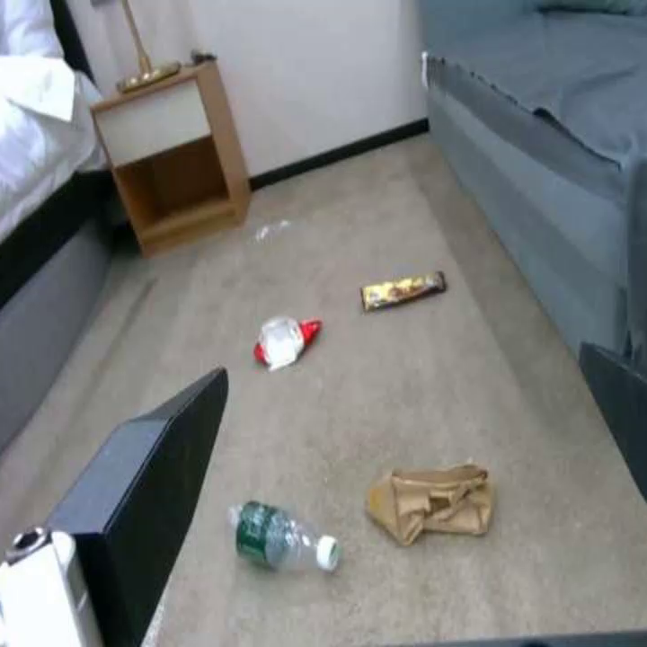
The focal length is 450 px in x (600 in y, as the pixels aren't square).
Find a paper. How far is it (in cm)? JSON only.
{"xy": [430, 500], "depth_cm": 61.1}
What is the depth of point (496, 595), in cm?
53.9
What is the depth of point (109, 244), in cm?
171.7
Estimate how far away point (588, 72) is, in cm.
81.3
